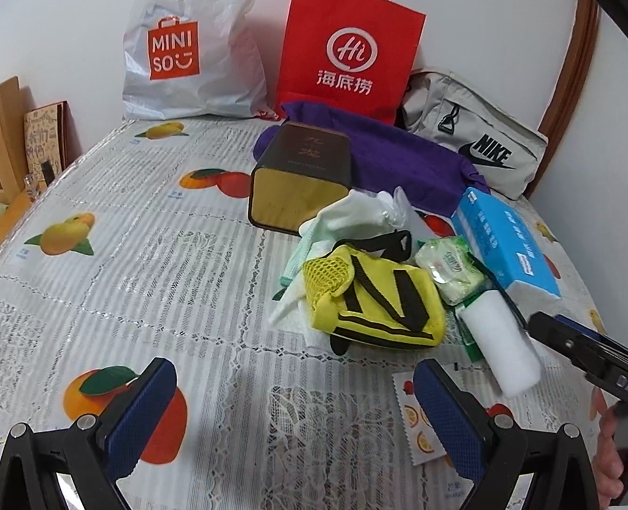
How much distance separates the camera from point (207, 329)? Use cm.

16.9 centimeters

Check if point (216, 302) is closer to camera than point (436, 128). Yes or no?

yes

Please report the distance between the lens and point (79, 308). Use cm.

15.1 centimeters

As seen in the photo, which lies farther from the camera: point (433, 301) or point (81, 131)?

point (81, 131)

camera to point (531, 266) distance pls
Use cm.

21.7 centimeters

